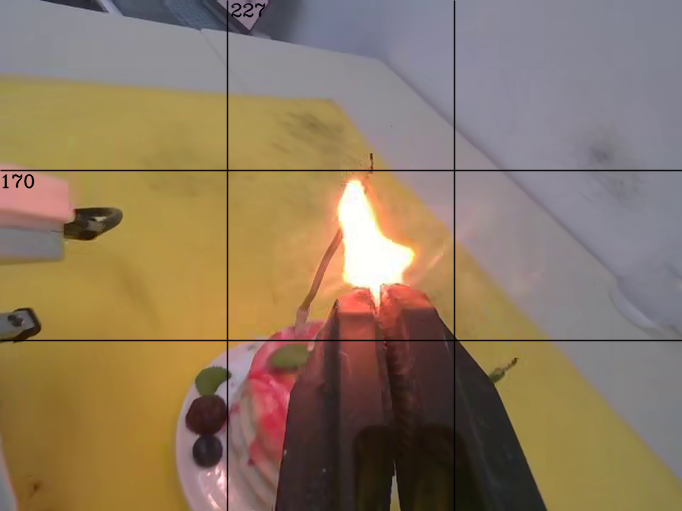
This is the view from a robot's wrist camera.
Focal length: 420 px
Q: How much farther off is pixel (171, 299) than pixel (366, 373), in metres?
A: 0.194
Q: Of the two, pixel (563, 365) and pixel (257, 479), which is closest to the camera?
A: pixel (257, 479)
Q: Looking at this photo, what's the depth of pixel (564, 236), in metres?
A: 0.586
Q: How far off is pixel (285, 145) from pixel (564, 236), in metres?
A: 0.413
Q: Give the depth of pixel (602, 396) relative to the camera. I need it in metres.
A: 0.379
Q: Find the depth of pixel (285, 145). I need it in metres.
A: 0.437
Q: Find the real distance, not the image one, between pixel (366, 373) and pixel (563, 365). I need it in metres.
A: 0.378
